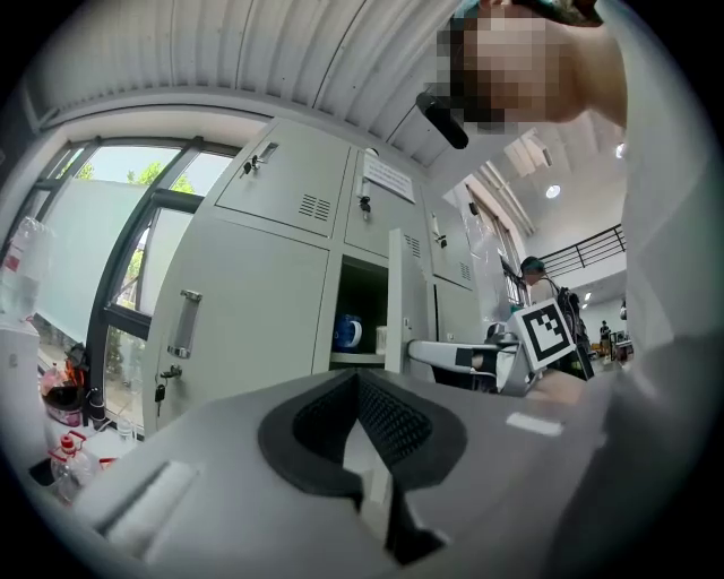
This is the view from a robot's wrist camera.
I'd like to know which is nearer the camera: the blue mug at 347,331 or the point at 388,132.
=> Looks like the blue mug at 347,331.
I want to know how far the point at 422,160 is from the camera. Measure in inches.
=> About 58.4 in from the camera.
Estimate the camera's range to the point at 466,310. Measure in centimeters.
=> It's 53.8 cm away.
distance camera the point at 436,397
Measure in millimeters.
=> I'd say 72 mm.
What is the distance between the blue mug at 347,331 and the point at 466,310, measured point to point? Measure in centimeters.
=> It comes to 42.6 cm.
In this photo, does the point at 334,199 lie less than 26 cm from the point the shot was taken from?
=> No.
